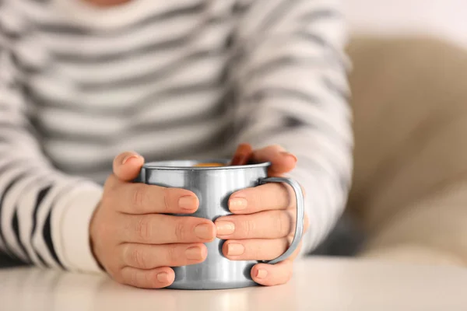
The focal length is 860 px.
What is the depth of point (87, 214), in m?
0.63
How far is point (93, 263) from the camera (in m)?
0.63
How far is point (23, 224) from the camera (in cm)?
67.1
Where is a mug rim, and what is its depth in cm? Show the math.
Pixel: (200, 168)
Opposite edges: (142, 166), (270, 165)
Apparent size = √((270 - 142)² + (166 - 165)²) = 128 px
Actual size ≈ 8.7 cm
Distance = focal length · actual size / apparent size = 860 · 8.7 / 128 = 58.5 cm
